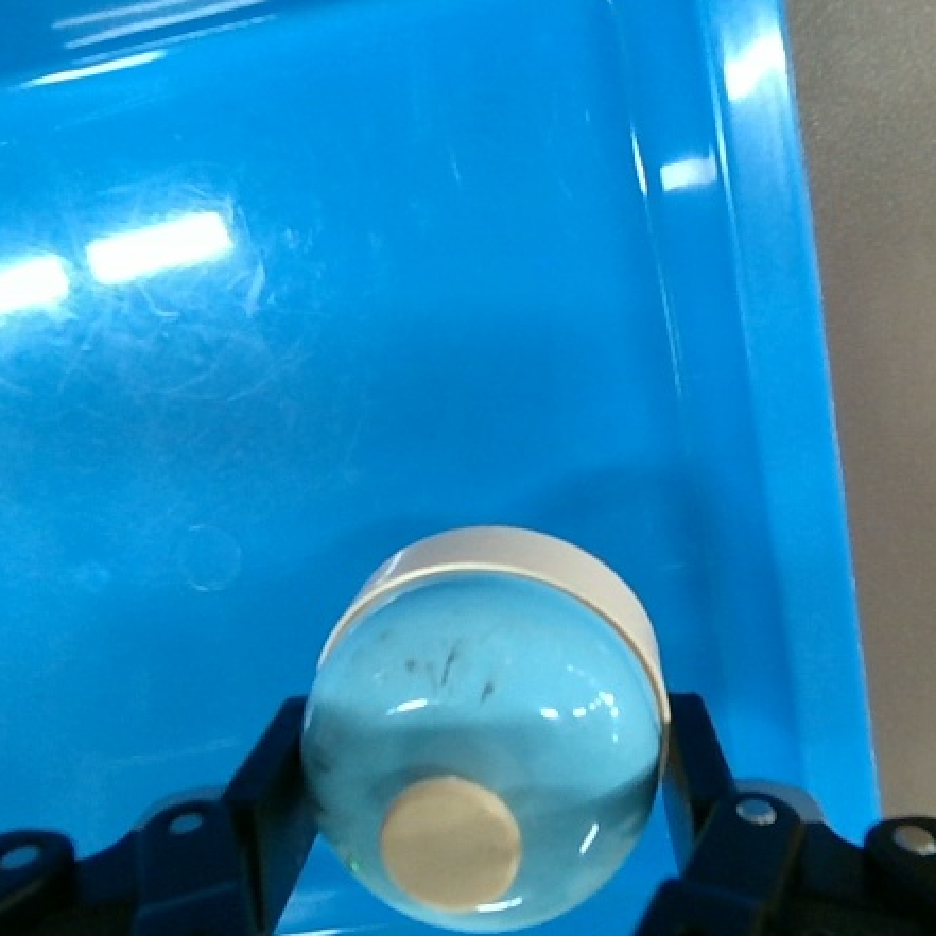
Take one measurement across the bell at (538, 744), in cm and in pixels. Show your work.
Physical size ≈ 5.6 cm
Edges: (315, 677), (661, 781)
Size in pixels = sqrt((661 - 315)^2 + (781 - 677)^2) = 361 px
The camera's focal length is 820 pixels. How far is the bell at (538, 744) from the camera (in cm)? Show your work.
Distance = focal length * physical size / size in pixels = 820 * 5.6 / 361 = 12.7 cm
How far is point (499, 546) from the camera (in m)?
0.14
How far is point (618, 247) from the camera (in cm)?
16.9
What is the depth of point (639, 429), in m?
0.18
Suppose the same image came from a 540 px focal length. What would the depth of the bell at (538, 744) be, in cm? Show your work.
Distance = focal length * physical size / size in pixels = 540 * 5.6 / 361 = 8.4 cm
